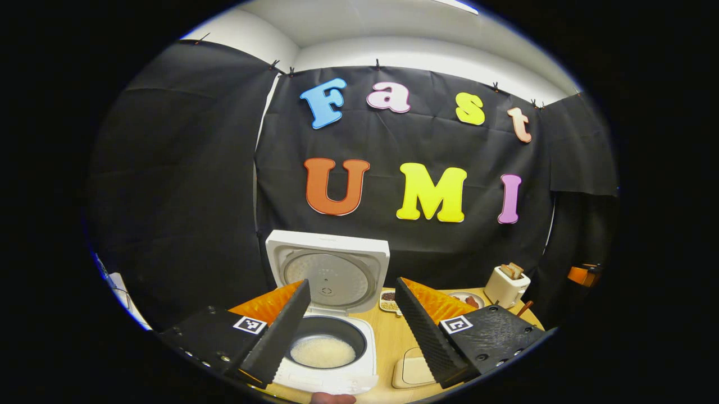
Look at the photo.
The depth of the point at (287, 292) is 4.5 in.
The depth of the point at (451, 277) is 29.6 in.
The depth of the point at (497, 255) is 27.5 in.
The depth of the point at (451, 170) is 30.2 in.
The depth of the point at (330, 268) is 12.2 in.
The depth of the point at (315, 213) is 33.4 in.
